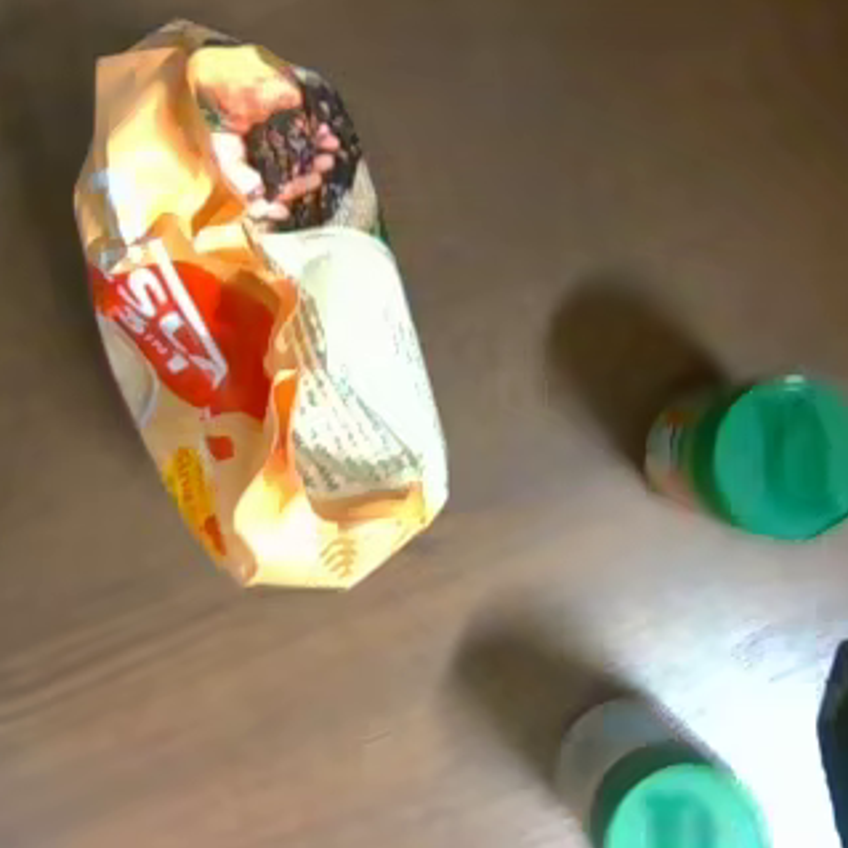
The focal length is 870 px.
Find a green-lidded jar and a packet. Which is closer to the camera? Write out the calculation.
Green-lidded jar: pixel (758, 445), depth ≈ 33.8 cm
Packet: pixel (245, 285), depth ≈ 28.6 cm
Comparison: 28.6 < 33.8
Answer: packet
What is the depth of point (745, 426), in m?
0.34
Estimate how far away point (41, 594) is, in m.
0.41
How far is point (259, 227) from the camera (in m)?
0.29
